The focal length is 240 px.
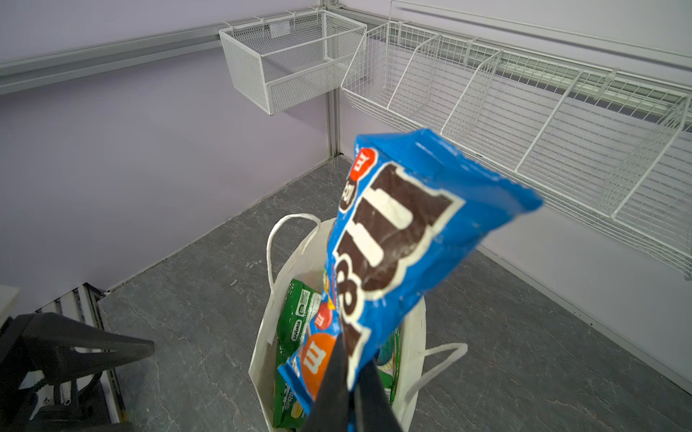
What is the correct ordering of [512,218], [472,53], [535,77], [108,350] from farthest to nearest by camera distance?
1. [472,53]
2. [535,77]
3. [108,350]
4. [512,218]

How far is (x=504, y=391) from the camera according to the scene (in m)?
0.42

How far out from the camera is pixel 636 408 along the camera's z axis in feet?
1.34

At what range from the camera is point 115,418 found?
39.3cm

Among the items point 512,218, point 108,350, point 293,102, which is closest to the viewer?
point 512,218

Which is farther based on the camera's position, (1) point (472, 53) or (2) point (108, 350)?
(1) point (472, 53)

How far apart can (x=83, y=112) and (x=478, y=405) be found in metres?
0.81

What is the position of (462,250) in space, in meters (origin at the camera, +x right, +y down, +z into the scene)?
(0.027, 0.009, 0.057)

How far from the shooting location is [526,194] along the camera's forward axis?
5.9cm

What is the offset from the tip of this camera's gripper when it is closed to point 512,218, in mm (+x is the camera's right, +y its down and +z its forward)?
(37, -48, -40)

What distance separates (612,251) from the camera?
44.0 cm

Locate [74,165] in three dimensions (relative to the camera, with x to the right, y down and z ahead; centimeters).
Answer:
(-49.3, -7.1, 43.3)

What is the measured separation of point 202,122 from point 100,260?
0.36 metres

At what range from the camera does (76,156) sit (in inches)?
16.87

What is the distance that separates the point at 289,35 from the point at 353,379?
0.66 meters

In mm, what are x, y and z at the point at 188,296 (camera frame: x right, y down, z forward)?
(-352, 180, 528)

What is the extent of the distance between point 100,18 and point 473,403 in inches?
32.64

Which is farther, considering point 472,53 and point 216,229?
point 216,229

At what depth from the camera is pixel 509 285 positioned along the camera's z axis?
0.55 metres

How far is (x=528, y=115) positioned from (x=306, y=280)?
455mm

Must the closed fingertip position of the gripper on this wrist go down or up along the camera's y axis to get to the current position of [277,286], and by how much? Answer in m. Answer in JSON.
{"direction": "down", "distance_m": 0.029}

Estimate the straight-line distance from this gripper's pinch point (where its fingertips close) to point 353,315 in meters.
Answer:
0.03

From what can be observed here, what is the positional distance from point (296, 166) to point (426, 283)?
31.10 inches

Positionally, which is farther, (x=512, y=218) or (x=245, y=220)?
(x=245, y=220)

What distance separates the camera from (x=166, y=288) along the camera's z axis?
54.0 cm

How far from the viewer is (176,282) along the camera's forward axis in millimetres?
549

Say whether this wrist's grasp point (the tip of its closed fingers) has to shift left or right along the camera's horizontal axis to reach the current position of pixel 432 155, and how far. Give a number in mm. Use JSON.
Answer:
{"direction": "right", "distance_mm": 26}
